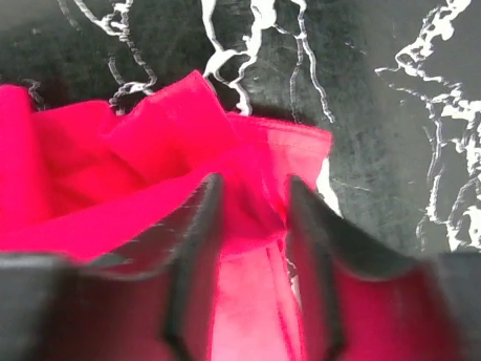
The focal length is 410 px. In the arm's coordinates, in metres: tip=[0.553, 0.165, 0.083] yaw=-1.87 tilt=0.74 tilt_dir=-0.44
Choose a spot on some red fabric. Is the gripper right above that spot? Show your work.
Red fabric: pixel (72, 178)
Spot straight below the gripper: (247, 171)
Gap right in the image ~ -0.078 m
Gap up in the image ~ -0.007 m
Image right, in the arm's axes = (cos(yaw), sin(yaw)) = (cos(-1.87), sin(-1.87)) = (-0.295, -0.956)
Image up, in the arm's axes = (-sin(yaw), cos(yaw)) = (0.956, -0.295)
Move = gap right * image right + gap up * image up = -0.078 * (-0.295, -0.956) + (-0.007) * (0.956, -0.295) = (0.016, 0.077) m
New position = tip + move = (0.553, 0.165) + (0.016, 0.077) = (0.569, 0.242) m
Length of the move = sqrt(0.016**2 + 0.077**2) = 0.079 m
Lined up (within 0.02 m)? 0.079 >= 0.02, so no
